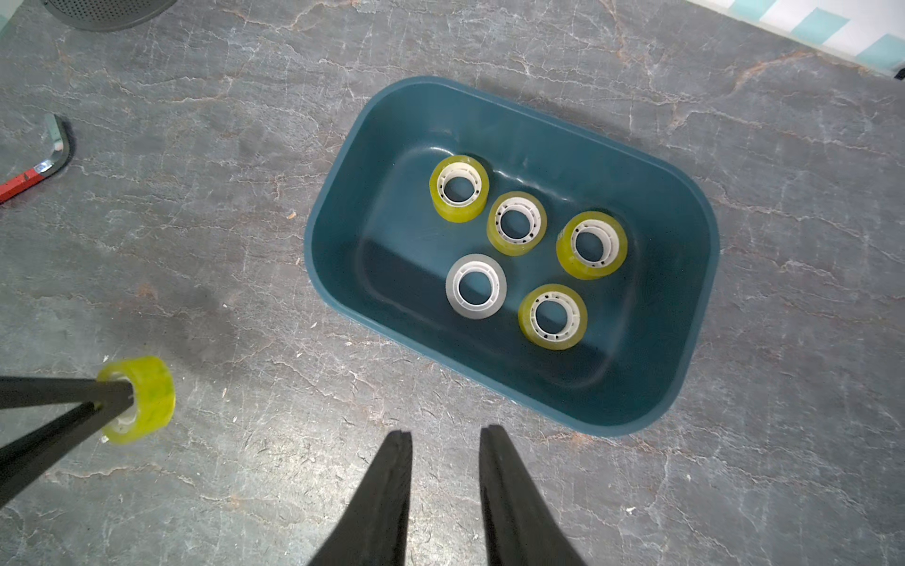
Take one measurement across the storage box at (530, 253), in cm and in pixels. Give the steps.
Actual size ≈ 25.1 cm
Edge pixels: (334, 162), (699, 332)
Apparent size = √((699 - 334)² + (332 - 162)²) = 403 px
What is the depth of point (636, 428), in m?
0.179
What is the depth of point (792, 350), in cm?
24.2
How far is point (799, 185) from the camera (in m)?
0.263
